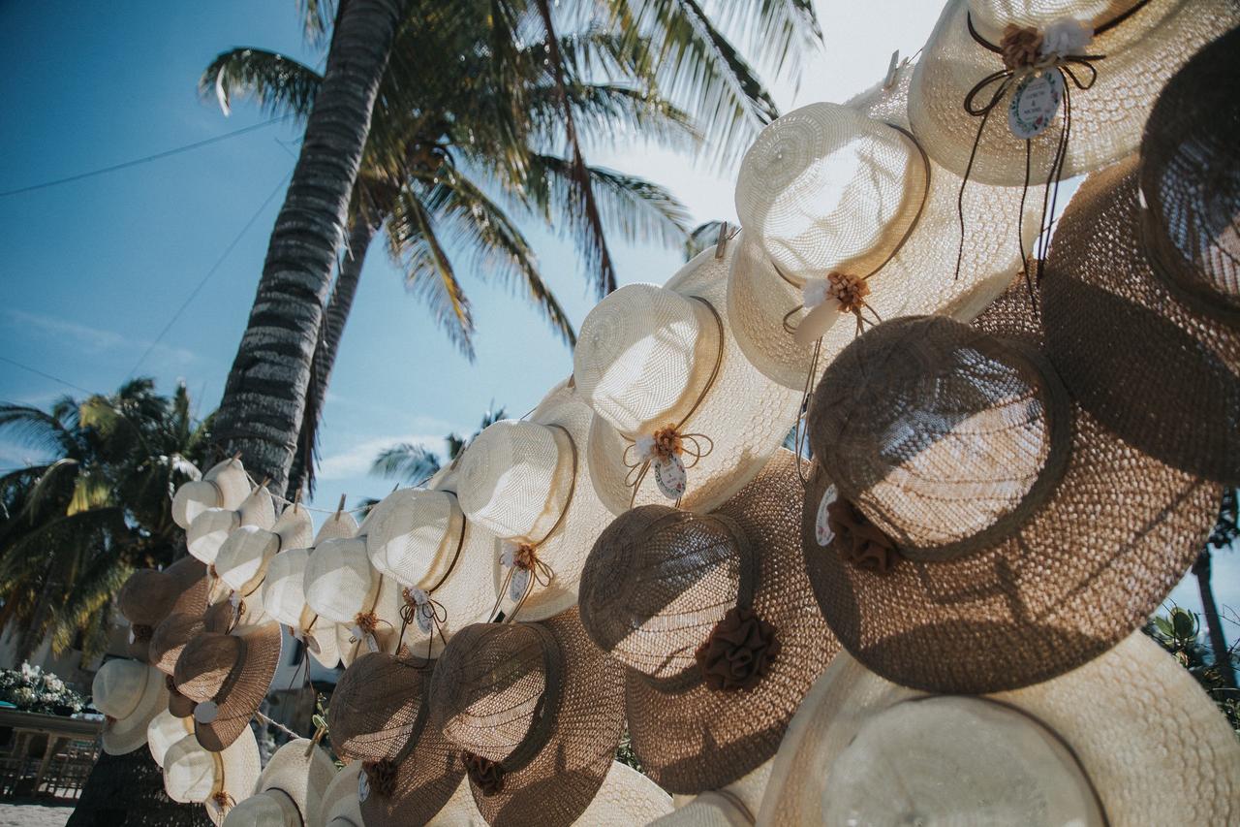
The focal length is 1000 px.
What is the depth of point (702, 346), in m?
1.282
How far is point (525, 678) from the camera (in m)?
1.399
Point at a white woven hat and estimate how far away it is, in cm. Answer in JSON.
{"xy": [859, 235], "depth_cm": 102.4}
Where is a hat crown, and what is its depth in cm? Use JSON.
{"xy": [940, 431], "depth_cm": 81.0}
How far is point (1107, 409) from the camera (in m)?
0.816
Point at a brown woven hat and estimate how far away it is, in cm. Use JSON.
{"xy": [981, 508], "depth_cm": 82.6}
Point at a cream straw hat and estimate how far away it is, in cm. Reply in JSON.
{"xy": [674, 392], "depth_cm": 126.4}
